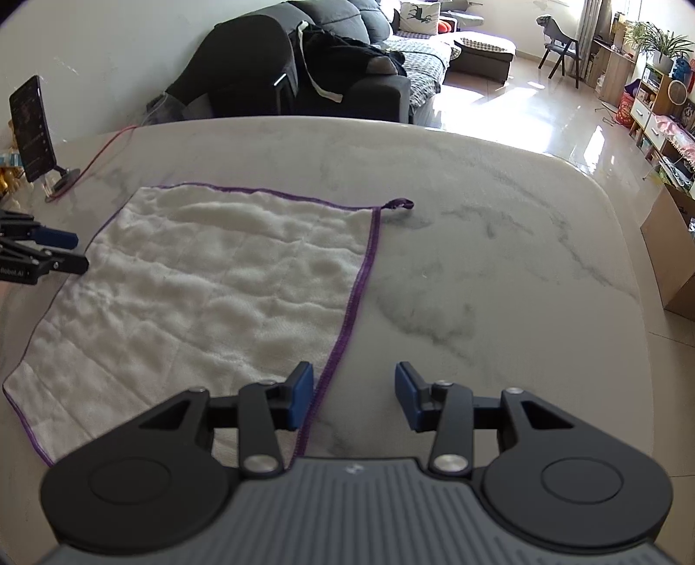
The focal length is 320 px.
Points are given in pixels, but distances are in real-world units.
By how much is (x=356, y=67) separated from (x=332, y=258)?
3.314 ft

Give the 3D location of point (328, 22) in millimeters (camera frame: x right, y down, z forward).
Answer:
(-169, -1500, 1344)

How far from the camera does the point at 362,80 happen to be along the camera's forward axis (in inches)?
36.09

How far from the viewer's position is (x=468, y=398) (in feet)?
0.284

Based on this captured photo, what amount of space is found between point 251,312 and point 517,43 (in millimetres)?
4637

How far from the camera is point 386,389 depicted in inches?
6.66

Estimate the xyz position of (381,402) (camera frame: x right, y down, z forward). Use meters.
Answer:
(0.012, 0.059, 0.165)

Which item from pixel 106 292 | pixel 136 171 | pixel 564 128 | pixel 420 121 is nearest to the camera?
pixel 106 292

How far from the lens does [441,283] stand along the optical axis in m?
0.207

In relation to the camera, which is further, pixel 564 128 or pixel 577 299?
pixel 564 128

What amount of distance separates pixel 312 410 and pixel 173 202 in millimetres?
246

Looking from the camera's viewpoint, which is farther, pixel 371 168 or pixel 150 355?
pixel 371 168

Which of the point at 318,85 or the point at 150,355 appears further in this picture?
the point at 318,85

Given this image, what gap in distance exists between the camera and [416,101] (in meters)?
1.190

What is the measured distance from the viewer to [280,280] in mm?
214

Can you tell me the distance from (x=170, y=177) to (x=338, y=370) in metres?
0.291

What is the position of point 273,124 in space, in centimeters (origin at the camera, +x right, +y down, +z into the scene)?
(-10.4, -20.1, 34.8)

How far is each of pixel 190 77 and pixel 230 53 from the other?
0.174 metres

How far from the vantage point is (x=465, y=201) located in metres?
0.252

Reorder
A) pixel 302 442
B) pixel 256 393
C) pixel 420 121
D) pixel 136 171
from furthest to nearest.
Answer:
pixel 420 121 → pixel 136 171 → pixel 302 442 → pixel 256 393

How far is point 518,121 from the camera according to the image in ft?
6.220

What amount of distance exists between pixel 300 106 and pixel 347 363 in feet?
3.333

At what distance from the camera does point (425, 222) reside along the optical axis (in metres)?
0.239
